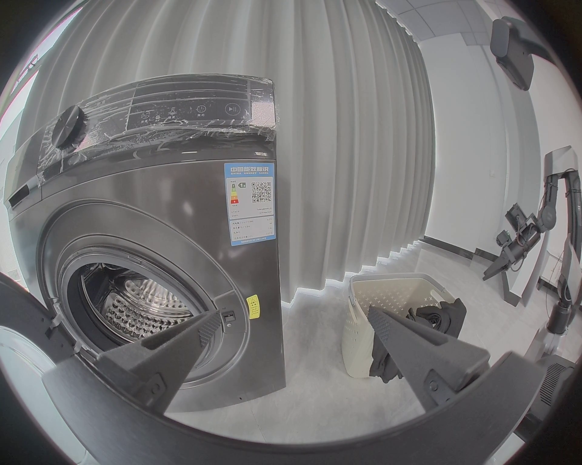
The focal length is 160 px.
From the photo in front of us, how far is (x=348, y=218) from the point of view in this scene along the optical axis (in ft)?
2.997

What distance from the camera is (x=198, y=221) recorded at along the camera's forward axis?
18.3cm

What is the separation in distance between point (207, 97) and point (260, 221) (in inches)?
6.99

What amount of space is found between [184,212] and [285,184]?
21.25 inches

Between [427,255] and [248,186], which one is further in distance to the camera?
[427,255]

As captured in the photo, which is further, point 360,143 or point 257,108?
point 360,143

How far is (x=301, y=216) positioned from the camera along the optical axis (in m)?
0.840

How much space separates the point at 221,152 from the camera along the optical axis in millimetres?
169

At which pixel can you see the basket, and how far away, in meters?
[393, 297], 0.580 meters

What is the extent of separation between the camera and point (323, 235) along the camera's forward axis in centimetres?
86.6

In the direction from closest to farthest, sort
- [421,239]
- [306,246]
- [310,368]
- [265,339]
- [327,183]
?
1. [265,339]
2. [310,368]
3. [327,183]
4. [306,246]
5. [421,239]

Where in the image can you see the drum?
(127, 302)

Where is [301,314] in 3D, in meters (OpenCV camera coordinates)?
(0.061, 0.456, 0.819)

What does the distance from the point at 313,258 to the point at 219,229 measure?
2.542 ft

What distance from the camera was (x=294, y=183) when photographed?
0.692 metres

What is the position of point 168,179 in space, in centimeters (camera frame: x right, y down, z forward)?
(-14.4, -6.3, 15.2)

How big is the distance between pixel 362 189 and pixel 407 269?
0.870 metres

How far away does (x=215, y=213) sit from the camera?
190 millimetres

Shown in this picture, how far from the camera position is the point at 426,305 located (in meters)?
0.494
